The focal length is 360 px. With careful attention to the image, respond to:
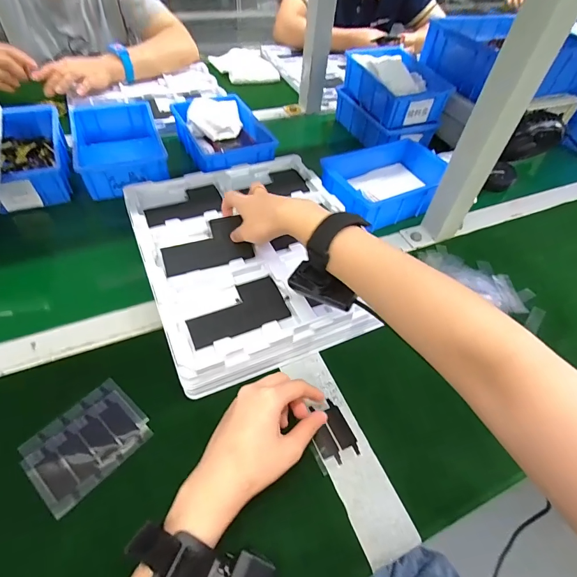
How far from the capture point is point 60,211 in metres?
0.56

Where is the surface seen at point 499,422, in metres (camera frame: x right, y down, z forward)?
(0.129, 0.082, 0.221)

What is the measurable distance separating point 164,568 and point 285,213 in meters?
0.29

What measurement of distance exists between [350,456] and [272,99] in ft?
2.82

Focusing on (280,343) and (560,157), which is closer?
(280,343)

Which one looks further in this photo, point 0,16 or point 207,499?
point 0,16

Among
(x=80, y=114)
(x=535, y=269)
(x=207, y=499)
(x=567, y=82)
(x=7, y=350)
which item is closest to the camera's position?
(x=207, y=499)

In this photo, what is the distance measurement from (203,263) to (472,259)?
39.4 cm

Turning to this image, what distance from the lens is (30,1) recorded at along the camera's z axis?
79.2cm

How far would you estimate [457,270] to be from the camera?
51.8 cm

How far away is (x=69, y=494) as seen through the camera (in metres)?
0.31

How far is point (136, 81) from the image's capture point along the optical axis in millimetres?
809

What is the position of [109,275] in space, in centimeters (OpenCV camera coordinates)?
(-29.6, -2.2, 59.5)

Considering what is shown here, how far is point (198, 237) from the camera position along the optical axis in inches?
17.57

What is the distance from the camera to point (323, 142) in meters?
0.86

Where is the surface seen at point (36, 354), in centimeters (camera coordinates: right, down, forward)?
(-27.1, 7.1, 38.6)

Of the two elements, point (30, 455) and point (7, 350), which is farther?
point (7, 350)

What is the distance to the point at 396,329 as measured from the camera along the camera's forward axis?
285 mm

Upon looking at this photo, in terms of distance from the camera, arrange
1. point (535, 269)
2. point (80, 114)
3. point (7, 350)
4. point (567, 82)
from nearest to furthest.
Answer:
1. point (7, 350)
2. point (535, 269)
3. point (80, 114)
4. point (567, 82)

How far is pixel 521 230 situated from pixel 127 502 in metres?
0.63

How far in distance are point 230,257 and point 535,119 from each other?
51.2cm

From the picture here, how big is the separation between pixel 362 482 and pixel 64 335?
0.35 m

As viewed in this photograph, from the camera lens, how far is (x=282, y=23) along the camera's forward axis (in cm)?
100.7
